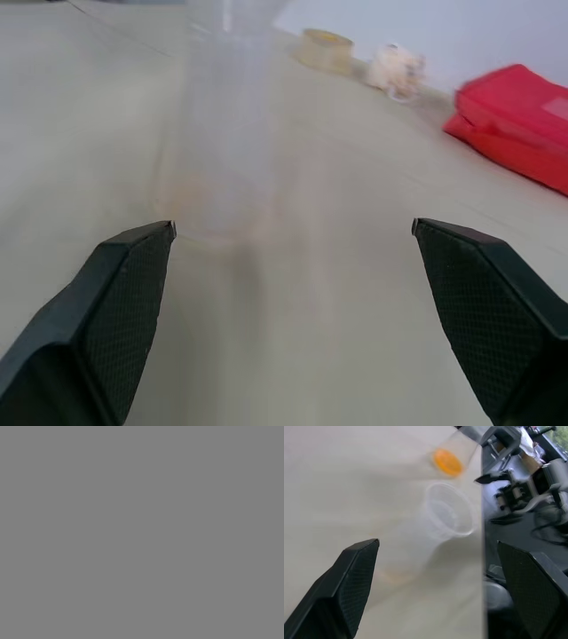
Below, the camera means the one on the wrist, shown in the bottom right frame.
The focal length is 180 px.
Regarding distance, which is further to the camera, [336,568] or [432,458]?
[432,458]

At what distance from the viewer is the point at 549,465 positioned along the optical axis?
11.30 inches

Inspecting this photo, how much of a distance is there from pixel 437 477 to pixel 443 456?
3.56 inches

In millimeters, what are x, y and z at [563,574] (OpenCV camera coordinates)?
(51, 16, 63)

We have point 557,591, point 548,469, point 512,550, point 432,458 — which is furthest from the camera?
point 432,458

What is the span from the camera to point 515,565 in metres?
0.08

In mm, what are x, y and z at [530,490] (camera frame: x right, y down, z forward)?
(191, -75, 315)

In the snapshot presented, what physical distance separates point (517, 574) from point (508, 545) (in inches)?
0.66

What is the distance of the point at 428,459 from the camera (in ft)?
1.45

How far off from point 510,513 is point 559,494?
83 millimetres

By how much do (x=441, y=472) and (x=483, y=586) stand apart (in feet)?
0.93

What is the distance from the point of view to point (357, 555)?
71mm

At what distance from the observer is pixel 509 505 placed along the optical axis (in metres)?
0.34

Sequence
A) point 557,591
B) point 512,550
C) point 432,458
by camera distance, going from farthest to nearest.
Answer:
1. point 432,458
2. point 512,550
3. point 557,591

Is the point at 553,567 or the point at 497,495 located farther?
the point at 497,495

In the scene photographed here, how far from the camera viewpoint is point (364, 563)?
7.7 cm

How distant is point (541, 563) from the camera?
0.223 ft

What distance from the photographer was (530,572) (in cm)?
7.1

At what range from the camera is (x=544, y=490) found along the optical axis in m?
0.29

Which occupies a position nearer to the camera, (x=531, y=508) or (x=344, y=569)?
(x=344, y=569)

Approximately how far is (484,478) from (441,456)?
0.17 metres

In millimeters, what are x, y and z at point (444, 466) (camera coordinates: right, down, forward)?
(50, -173, 456)

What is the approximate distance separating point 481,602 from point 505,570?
24.4 cm
